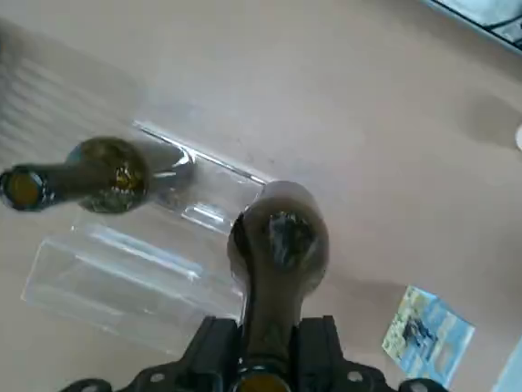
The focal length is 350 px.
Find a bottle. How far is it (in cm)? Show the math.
Position in the image: (111, 175)
Edges: (95, 138), (95, 211)
Size in pixels = 211 - 138 = 73 px
Real size ≈ 6.3 cm
Distance from the camera = focal length · real size / size in pixels = 350 · 6.3 / 73 = 30.2 cm
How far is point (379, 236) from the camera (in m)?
0.59
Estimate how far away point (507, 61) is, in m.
0.57
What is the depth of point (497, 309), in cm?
63.0
